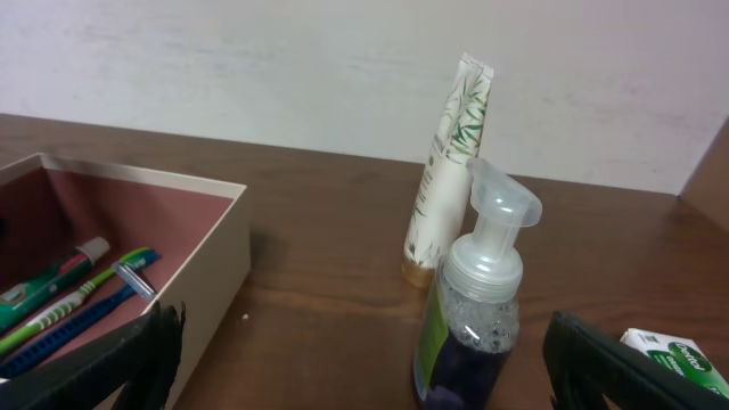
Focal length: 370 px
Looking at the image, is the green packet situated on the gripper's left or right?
right

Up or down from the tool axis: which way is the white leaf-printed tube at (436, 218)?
down

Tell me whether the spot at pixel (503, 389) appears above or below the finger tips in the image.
below

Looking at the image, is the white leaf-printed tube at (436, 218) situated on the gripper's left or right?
right

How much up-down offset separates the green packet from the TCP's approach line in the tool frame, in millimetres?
down 151 mm

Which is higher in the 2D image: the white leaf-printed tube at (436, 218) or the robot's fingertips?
the white leaf-printed tube at (436, 218)

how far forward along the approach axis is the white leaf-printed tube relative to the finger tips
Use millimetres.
about 213 mm

